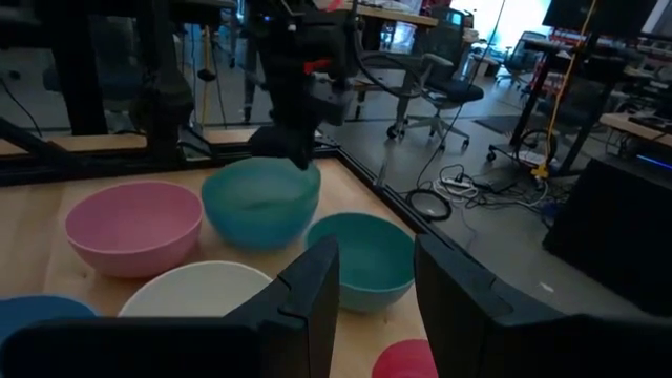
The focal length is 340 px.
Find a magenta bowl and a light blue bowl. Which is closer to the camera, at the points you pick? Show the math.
Magenta bowl: at (133, 225), depth: about 47.4 cm
Light blue bowl: at (259, 194), depth: about 55.4 cm
Compare the depths: 47.4 < 55.4
Answer: magenta bowl
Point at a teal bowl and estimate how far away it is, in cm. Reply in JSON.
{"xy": [374, 243], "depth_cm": 49.5}
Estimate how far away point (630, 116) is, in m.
1.990
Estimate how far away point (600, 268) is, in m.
1.750
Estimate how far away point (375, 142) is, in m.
3.058
